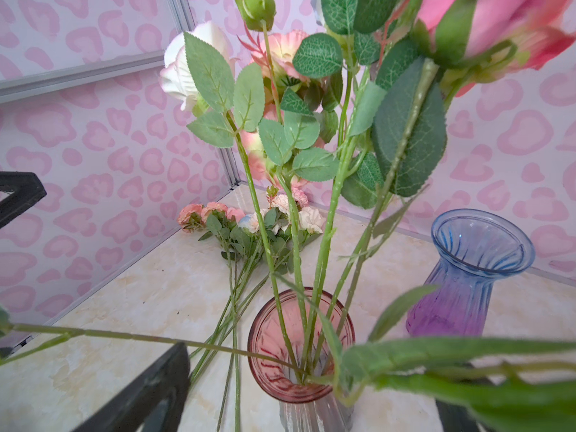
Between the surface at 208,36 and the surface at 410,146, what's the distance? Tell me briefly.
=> Roughly 21.2 cm.
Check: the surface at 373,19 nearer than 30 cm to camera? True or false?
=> True
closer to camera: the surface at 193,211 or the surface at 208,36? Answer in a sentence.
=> The closer one is the surface at 208,36.
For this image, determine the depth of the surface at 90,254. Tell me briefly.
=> 66.7 cm, roughly.
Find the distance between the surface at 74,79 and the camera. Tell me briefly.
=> Roughly 53.2 cm.
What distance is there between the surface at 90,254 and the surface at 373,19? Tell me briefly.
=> approx 79.0 cm
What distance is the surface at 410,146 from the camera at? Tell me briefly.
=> Close to 13.5 cm.
